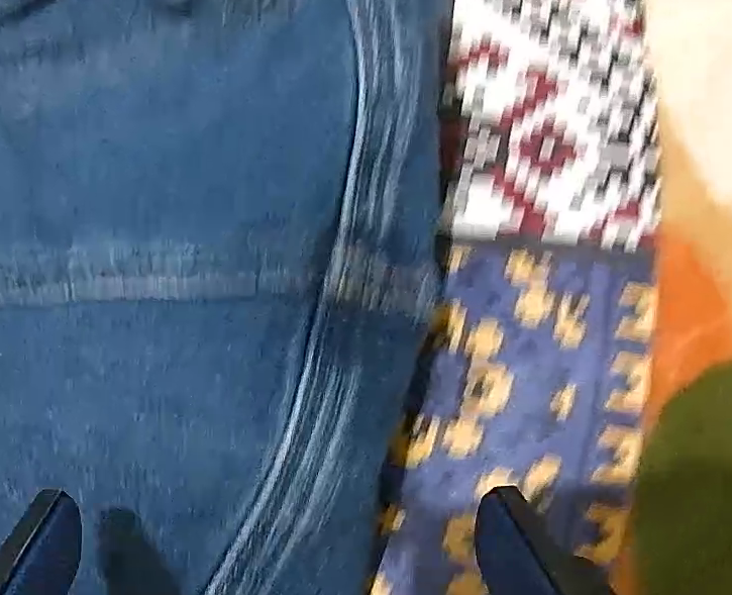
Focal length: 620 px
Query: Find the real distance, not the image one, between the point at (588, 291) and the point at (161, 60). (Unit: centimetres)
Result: Best guess: 16.1 cm.
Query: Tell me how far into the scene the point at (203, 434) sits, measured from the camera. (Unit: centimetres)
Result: The camera is 14.3 cm from the point at (203, 434).
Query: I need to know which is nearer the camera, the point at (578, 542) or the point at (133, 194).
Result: The closer one is the point at (578, 542).
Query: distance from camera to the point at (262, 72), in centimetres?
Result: Maybe 19.3 cm.
